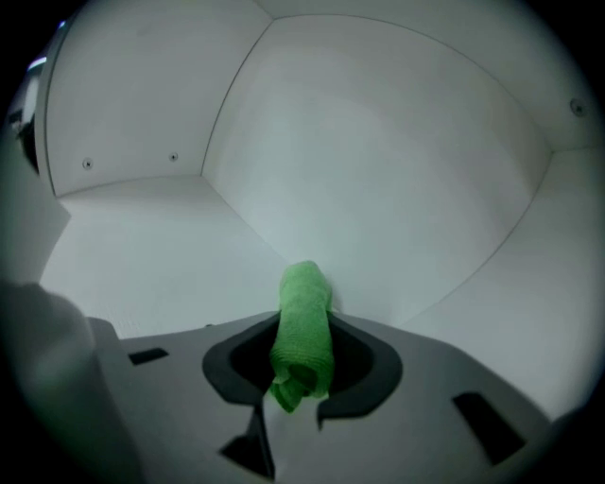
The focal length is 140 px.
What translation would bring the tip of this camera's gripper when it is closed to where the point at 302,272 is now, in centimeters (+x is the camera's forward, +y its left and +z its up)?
(0.8, -0.5, 2.7)

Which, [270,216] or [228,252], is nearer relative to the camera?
[228,252]

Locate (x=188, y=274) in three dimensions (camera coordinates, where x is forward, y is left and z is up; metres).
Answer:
(0.106, 0.104, -0.030)

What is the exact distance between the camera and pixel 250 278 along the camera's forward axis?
5.59 inches

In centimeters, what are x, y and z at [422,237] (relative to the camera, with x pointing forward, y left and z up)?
(10.7, -10.6, 0.3)

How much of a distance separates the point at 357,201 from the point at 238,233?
146mm

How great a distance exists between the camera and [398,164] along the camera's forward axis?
0.326ft

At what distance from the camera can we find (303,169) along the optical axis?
0.139 meters

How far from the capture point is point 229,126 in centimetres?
16.3

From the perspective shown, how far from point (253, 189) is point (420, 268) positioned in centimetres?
21.0

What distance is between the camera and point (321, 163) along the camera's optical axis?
12.9 cm

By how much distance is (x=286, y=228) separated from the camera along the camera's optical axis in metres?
0.169

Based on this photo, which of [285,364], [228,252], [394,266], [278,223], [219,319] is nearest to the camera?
[285,364]

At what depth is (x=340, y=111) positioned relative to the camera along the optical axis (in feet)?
0.339

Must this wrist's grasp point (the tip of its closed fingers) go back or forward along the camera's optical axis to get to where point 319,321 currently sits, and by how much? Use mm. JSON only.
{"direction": "back", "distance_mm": 21}

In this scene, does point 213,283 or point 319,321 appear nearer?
point 319,321

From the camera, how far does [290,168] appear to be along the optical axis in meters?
0.145

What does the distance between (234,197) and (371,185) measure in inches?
7.07

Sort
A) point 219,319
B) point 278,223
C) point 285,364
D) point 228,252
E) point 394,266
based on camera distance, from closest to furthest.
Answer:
point 285,364 → point 219,319 → point 394,266 → point 228,252 → point 278,223

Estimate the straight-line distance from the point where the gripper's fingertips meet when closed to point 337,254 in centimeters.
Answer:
7.2

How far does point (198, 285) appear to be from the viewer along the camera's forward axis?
0.345 feet

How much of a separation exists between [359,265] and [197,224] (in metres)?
0.190

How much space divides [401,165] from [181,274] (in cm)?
21.2

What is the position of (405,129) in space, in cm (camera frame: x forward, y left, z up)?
(8.7, -8.5, 9.3)

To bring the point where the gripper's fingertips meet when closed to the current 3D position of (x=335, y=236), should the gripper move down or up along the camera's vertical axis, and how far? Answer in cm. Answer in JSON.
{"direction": "up", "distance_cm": 5.8}

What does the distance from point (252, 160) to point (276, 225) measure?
9.1cm

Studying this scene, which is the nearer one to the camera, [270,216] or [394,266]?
[394,266]
